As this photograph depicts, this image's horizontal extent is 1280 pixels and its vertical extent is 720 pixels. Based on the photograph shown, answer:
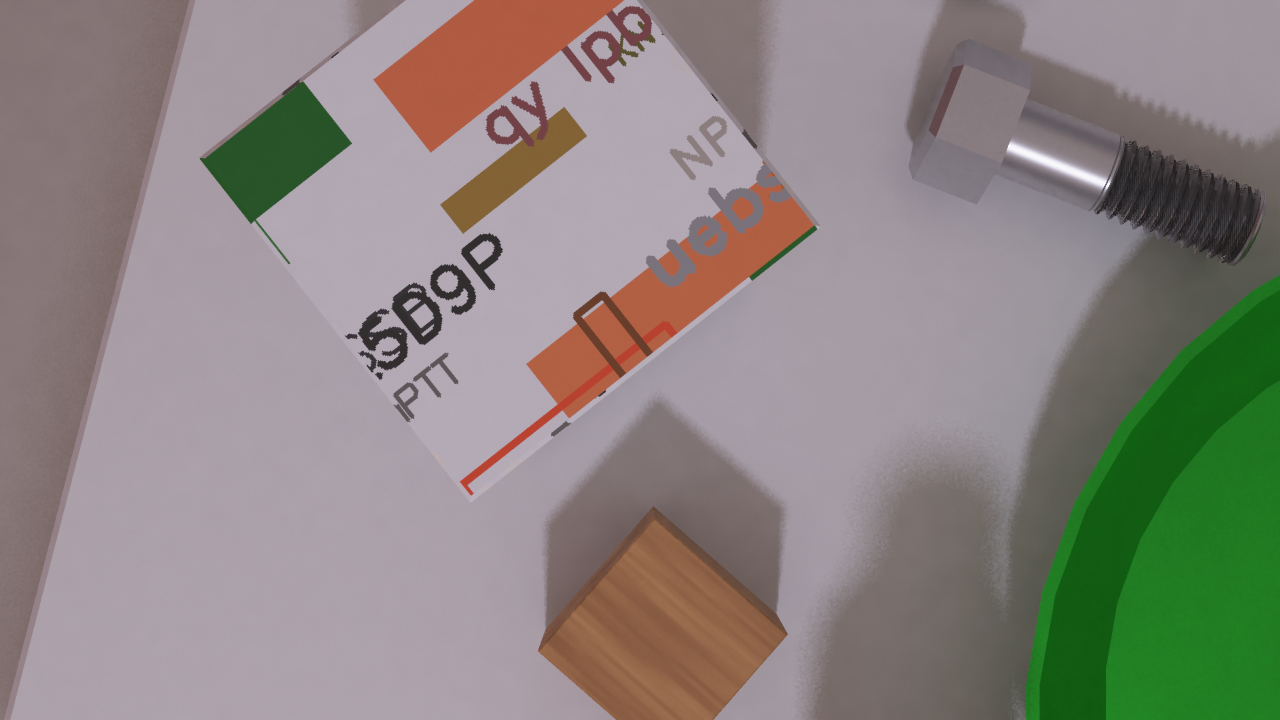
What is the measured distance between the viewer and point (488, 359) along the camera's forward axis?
0.32 m

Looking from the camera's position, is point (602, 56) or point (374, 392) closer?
point (602, 56)

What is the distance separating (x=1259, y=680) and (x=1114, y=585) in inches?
1.73

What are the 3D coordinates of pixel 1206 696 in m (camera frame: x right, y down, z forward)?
(0.138, 0.082, 0.512)

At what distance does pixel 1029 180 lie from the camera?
49.7cm

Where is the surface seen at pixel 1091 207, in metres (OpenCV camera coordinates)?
(0.107, -0.036, 0.499)

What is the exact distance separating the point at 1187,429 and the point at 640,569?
0.441ft

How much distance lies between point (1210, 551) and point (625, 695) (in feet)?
0.49

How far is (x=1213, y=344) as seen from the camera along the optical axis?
0.47 metres

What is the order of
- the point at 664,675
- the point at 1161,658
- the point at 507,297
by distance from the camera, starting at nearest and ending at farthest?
the point at 507,297 → the point at 664,675 → the point at 1161,658

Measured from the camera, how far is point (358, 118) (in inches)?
12.72

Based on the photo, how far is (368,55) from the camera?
1.060 feet

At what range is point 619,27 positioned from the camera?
0.32 meters

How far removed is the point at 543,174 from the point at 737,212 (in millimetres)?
30

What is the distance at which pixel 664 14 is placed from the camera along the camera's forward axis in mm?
517

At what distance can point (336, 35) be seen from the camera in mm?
517

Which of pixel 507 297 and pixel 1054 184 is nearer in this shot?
pixel 507 297
